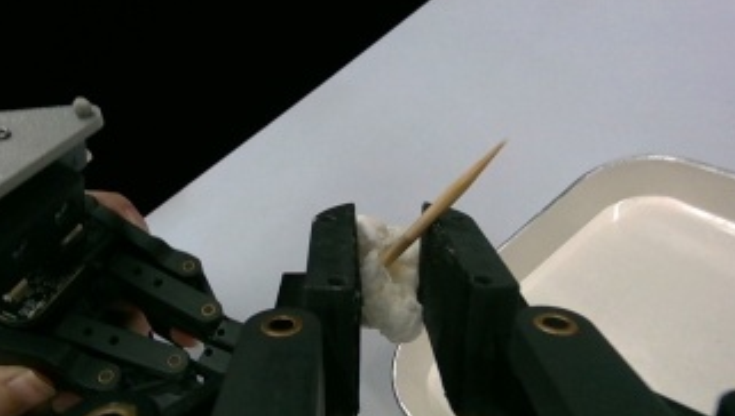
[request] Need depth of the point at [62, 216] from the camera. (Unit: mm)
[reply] Somewhere near 166 millimeters.
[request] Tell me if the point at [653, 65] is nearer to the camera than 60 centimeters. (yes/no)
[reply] yes
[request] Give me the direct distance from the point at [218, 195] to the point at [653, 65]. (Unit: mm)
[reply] About 338 millimeters, straight-line.
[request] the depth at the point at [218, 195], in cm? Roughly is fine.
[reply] About 44 centimeters from the camera.
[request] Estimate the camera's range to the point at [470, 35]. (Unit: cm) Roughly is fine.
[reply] Depth: 42 centimeters.
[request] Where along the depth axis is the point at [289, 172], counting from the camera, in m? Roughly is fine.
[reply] 0.40 meters from the camera.
